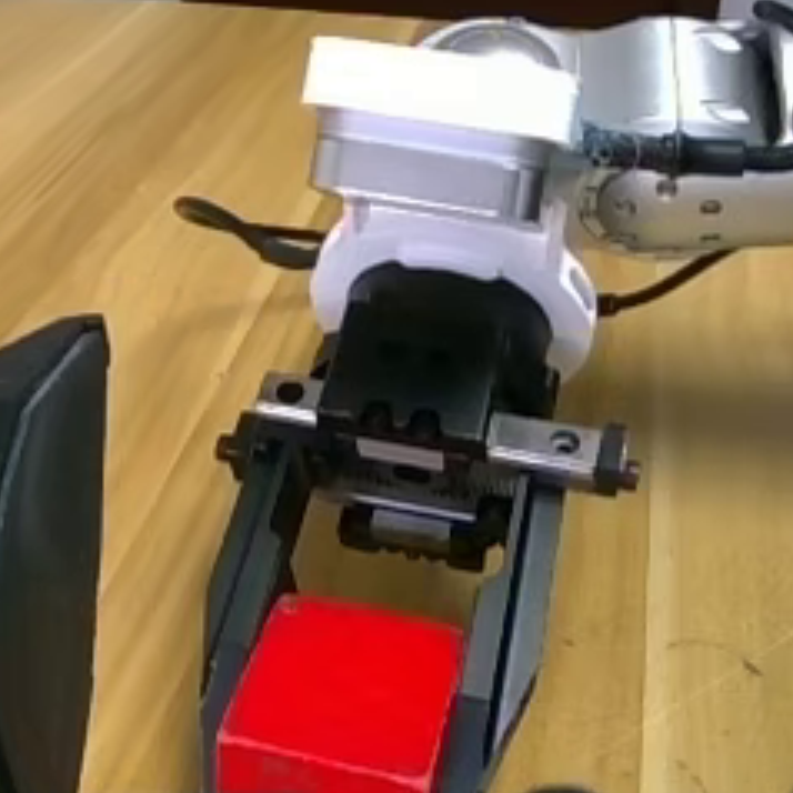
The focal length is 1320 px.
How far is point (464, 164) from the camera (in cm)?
26.8
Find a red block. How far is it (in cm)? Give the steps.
Location: (334, 724)
Edges: (231, 703), (437, 755)
Span in the image = √((437 − 231)² + (755 − 703)²) = 212 px
True span ≈ 4.0 cm
Depth = focal length × true span ÷ span in the image = 1320 × 4.0 ÷ 212 = 24.9 cm
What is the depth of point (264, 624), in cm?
26.5
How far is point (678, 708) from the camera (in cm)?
30.7
